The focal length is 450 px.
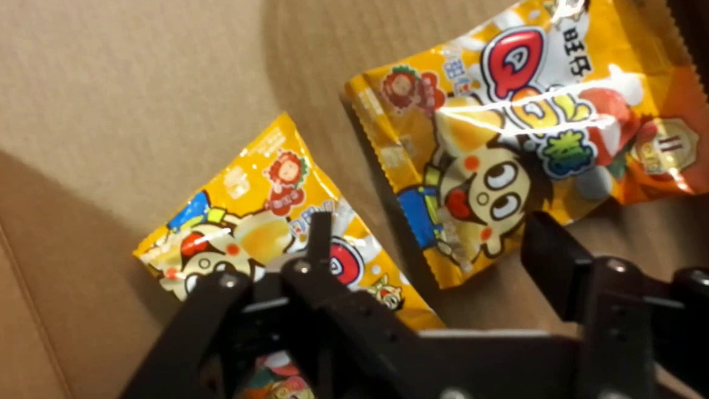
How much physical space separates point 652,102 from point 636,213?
4.3cm

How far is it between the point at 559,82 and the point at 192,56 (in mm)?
153

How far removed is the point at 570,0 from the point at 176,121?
0.170 meters

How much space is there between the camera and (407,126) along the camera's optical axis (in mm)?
179

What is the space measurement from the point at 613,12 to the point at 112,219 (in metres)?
0.230

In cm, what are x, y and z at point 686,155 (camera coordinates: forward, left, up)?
(16.3, -11.9, 1.6)

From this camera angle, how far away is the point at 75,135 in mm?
211

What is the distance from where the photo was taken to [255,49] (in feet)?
0.635

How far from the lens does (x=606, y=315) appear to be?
95 mm

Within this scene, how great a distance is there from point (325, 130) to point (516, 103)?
7.7 centimetres

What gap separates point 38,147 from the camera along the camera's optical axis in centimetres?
21.5

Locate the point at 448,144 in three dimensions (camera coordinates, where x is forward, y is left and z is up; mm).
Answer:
(173, -36, 21)

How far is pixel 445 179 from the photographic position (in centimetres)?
17.6

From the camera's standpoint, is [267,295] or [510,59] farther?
[510,59]

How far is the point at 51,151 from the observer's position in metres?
0.214

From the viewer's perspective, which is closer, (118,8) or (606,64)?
(606,64)

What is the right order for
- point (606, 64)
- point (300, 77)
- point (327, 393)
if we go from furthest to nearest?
point (300, 77) → point (606, 64) → point (327, 393)

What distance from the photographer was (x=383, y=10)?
0.183m

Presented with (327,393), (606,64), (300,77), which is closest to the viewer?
(327,393)

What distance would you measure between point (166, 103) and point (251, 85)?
4.1 centimetres

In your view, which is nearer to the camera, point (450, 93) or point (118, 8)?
point (450, 93)

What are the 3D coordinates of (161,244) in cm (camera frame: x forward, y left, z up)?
(19.0, 8.2, -1.9)

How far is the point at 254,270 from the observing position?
0.188 m
